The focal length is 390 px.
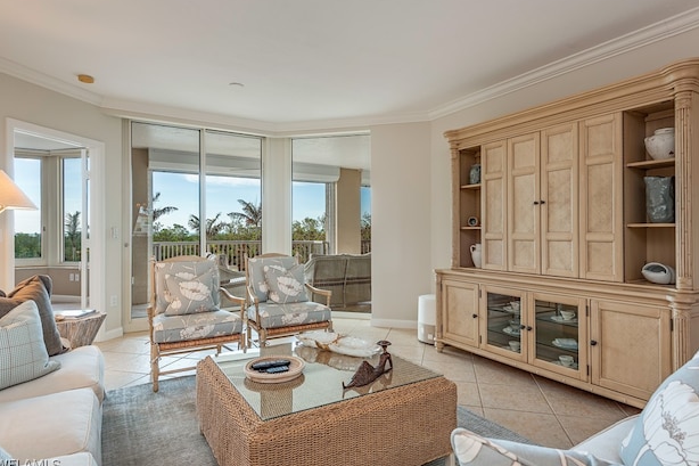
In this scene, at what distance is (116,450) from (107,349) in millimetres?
2203

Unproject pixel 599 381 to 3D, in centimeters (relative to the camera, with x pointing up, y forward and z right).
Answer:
(-99, 266, 168)

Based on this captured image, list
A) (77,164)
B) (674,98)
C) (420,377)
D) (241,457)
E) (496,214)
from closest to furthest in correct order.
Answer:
(241,457)
(420,377)
(674,98)
(496,214)
(77,164)

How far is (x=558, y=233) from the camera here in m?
3.04

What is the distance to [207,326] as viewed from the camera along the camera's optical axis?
3090 mm

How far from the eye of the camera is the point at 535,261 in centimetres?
320

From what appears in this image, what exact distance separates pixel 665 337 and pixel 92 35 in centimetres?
429

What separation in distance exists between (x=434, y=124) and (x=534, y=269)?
2.29 meters

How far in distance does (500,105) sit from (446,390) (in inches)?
119

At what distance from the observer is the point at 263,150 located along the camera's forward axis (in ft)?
18.2

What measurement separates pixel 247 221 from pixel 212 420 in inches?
147

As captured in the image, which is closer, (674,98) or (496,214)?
(674,98)

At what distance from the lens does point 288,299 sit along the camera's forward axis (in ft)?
12.6

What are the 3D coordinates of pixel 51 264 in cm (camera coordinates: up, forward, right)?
(-55, 673, -511)

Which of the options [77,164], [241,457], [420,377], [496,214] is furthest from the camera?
[77,164]

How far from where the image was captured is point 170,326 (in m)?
2.98

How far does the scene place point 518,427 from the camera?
239cm

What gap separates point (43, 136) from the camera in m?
3.72

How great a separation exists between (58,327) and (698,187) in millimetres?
4211

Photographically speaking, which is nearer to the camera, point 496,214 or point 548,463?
point 548,463

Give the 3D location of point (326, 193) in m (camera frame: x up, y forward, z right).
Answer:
(0.58, 5.72, -0.34)

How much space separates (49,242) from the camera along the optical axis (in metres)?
6.72

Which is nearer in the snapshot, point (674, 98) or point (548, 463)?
point (548, 463)
